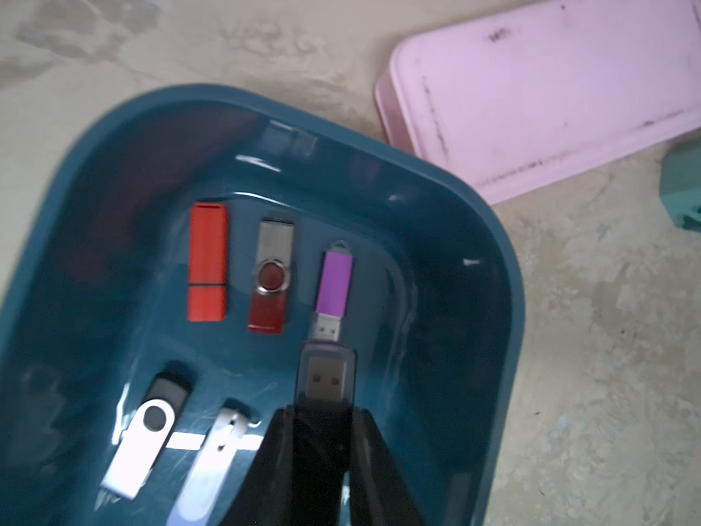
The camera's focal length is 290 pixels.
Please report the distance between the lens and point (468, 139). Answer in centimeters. 15.6
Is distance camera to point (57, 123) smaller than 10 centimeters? No.
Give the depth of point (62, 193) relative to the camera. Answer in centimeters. 8.2
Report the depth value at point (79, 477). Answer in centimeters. 13.1
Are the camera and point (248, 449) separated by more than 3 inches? Yes.
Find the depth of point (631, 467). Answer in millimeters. 211
